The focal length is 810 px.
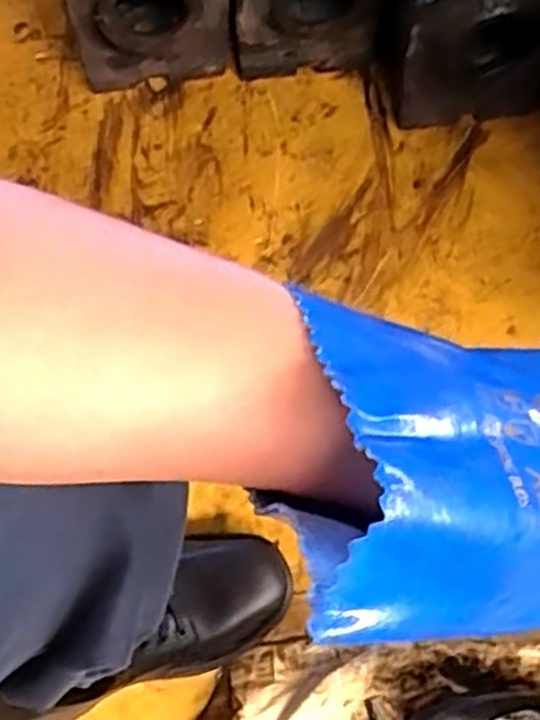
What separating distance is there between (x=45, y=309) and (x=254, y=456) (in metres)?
0.067

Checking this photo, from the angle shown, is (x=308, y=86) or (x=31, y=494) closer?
(x=31, y=494)

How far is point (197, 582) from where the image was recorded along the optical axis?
0.658 m

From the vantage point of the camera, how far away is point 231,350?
8.44 inches

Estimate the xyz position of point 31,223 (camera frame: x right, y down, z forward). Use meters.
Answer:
(-0.066, -0.038, 0.224)

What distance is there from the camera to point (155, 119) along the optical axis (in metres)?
0.886

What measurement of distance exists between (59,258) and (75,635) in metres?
0.162

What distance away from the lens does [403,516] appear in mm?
174

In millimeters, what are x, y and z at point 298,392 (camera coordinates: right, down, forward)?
(7, 9, 213)

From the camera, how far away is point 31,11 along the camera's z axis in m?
0.992

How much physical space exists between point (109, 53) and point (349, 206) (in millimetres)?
302

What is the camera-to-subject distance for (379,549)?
17.7cm

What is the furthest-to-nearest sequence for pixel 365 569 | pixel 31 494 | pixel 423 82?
pixel 423 82 → pixel 31 494 → pixel 365 569

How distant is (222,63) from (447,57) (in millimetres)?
244

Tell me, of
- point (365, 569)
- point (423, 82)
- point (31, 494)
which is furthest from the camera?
point (423, 82)

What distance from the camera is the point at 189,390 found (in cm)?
21.0

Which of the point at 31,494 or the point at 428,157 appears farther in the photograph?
the point at 428,157

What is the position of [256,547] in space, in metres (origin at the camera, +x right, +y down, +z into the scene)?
(-0.011, 0.159, 0.684)

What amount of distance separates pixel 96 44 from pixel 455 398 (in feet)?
2.519

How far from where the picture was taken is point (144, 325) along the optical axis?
0.700 feet

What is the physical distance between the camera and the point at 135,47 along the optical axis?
2.800 ft

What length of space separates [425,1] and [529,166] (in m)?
0.215

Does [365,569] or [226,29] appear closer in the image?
[365,569]
